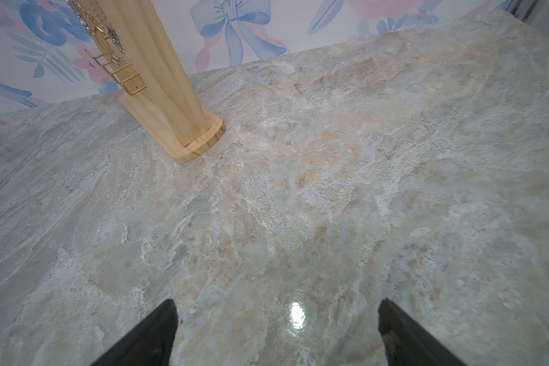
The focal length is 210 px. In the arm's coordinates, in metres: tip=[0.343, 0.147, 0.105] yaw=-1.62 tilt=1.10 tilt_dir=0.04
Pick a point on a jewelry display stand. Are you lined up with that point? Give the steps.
Jewelry display stand: at (155, 59)
Where the gripper would land if it went straight down: (301, 331)
Gap right in the picture ≈ -0.135 m
Gap up in the picture ≈ 0.222 m
Picture right, in the arm's axes = (cos(yaw), sin(yaw)) = (cos(-1.62), sin(-1.62)) = (-0.049, -0.999)
Picture up, in the arm's axes = (-sin(yaw), cos(yaw)) = (0.999, -0.049)
Move = gap right · picture right + gap up · picture up = -0.135 · (-0.049, -0.999) + 0.222 · (0.999, -0.049) = (0.228, 0.124) m
New position = tip + move = (0.343, 0.147) + (0.228, 0.124) = (0.571, 0.271) m
Distance to move = √(0.228² + 0.124²) = 0.260 m
Lined up (within 0.02 m)? 0.260 ≥ 0.02, so no
